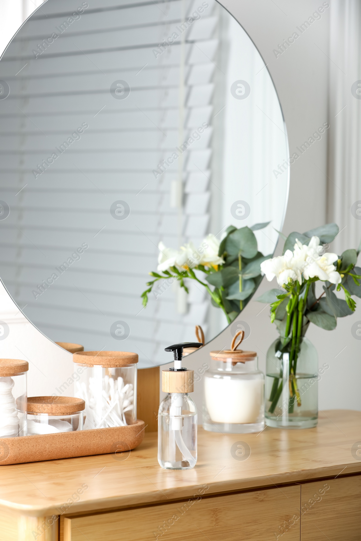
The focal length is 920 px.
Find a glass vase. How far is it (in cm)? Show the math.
Location: (292, 386)
Endpoints: (290, 342), (291, 427)
Size in pixels = sqrt((291 - 290)^2 + (427 - 342)^2) = 85 px
True size: about 14.9 cm
Distance from the camera = focal length * true size / size in pixels = 920 * 14.9 / 85 = 161.3 cm
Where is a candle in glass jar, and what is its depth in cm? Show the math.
Location: (234, 399)
Endpoints: (204, 396), (262, 402)
Size in pixels = sqrt((262 - 204)^2 + (402 - 396)^2) = 58 px
True size: about 9.7 cm
Distance from the camera = focal length * true size / size in pixels = 920 * 9.7 / 58 = 153.9 cm
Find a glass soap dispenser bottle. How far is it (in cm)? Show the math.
Location: (177, 414)
Endpoints: (176, 468), (179, 344)
Size in pixels = sqrt((179 - 176)^2 + (468 - 344)^2) = 124 px
True size: about 17.6 cm
Distance from the camera = focal length * true size / size in pixels = 920 * 17.6 / 124 = 130.6 cm
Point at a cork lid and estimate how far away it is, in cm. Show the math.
Location: (105, 358)
Endpoints: (72, 358), (137, 358)
Size in pixels = 137 - 72 = 65 px
True size: about 10.0 cm
Distance from the camera = focal length * true size / size in pixels = 920 * 10.0 / 65 = 141.5 cm
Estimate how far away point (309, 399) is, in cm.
159.5
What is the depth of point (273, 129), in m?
1.755
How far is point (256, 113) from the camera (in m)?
1.740
